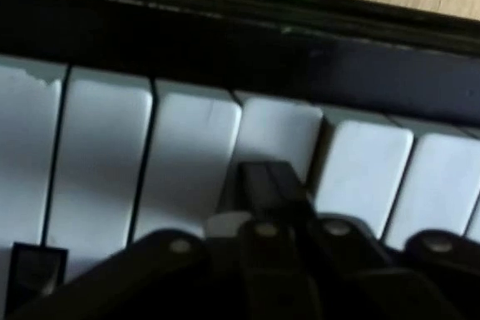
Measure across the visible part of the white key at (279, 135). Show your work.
Physical size ≈ 2.2 cm
Endpoints: (239, 126), (316, 144)
Apparent size = √((316 − 239)² + (144 − 126)²) = 79 px
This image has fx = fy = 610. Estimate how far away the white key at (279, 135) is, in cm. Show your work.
Depth = focal length × physical size ÷ apparent size = 610 × 2.2 ÷ 79 = 17.0 cm
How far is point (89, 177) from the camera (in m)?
0.161
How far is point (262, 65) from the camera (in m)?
0.174
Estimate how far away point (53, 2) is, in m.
0.166
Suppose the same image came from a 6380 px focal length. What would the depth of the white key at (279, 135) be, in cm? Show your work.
Depth = focal length × physical size ÷ apparent size = 6380 × 2.2 ÷ 79 = 177.7 cm
